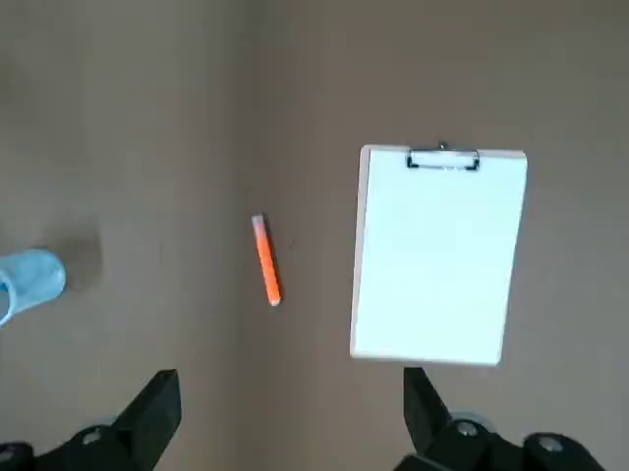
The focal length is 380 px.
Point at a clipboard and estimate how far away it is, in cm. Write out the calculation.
Position in the image: (439, 210)
Endpoints: (432, 361), (444, 144)
Apparent size = sqrt((444 - 432)^2 + (361 - 144)^2) = 217 px
Physical size ≈ 31.4 cm
Depth = focal length * physical size / apparent size = 380 * 31.4 / 217 = 55.0 cm
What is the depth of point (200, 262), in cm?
56.2
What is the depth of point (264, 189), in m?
0.538
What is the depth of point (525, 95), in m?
0.497
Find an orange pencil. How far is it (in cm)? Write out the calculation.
Position in the image: (262, 244)
Endpoints: (257, 215), (276, 305)
Apparent size = sqrt((276 - 257)^2 + (305 - 215)^2) = 92 px
Physical size ≈ 13.5 cm
Depth = focal length * physical size / apparent size = 380 * 13.5 / 92 = 55.8 cm
